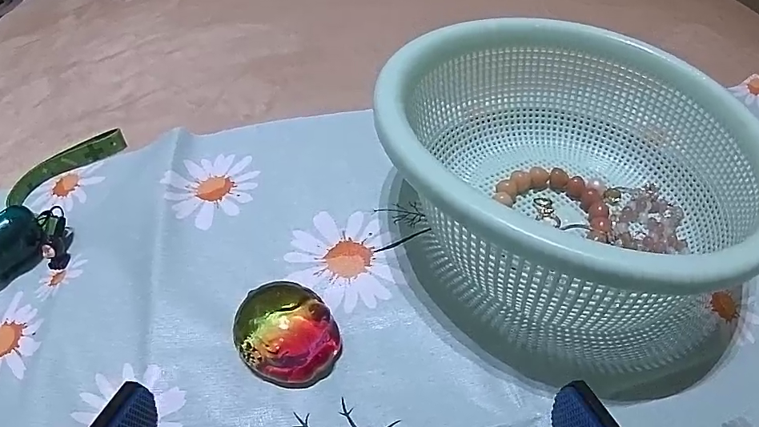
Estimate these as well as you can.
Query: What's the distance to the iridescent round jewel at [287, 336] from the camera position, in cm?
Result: 19.7 cm from the camera.
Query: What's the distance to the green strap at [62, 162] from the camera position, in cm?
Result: 31.6 cm from the camera.
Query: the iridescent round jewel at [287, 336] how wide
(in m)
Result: roughly 0.042 m
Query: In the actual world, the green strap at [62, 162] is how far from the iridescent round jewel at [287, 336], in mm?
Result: That's roughly 243 mm.
